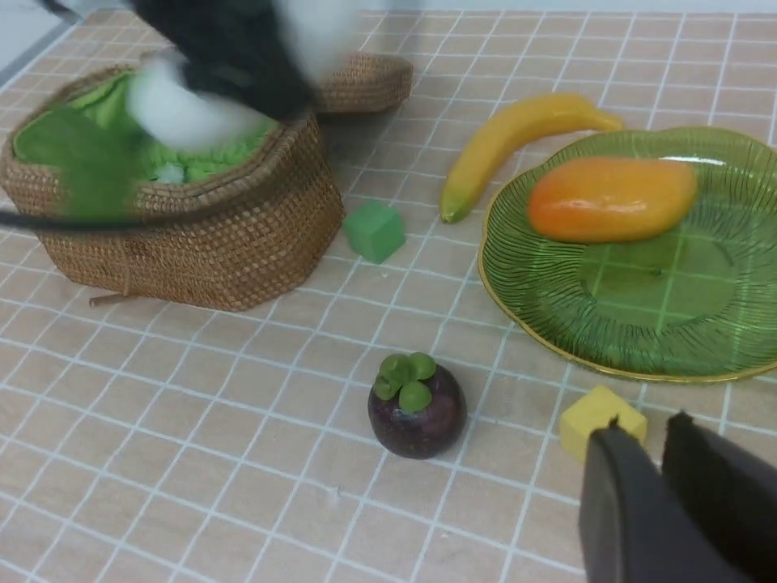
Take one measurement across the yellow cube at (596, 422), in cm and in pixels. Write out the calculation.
Physical size ≈ 4.8 cm
Edges: (559, 434), (638, 410)
Apparent size = √((638 − 559)² + (434 − 410)²) = 83 px
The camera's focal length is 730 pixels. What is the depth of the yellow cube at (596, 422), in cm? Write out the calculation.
Distance from the camera = focal length × physical size / apparent size = 730 × 4.8 / 83 = 42.2 cm
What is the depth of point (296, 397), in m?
0.54
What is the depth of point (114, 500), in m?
0.51
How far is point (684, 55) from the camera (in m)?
0.72
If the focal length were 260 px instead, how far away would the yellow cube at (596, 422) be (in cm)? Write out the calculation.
Distance from the camera = focal length × physical size / apparent size = 260 × 4.8 / 83 = 15.0 cm
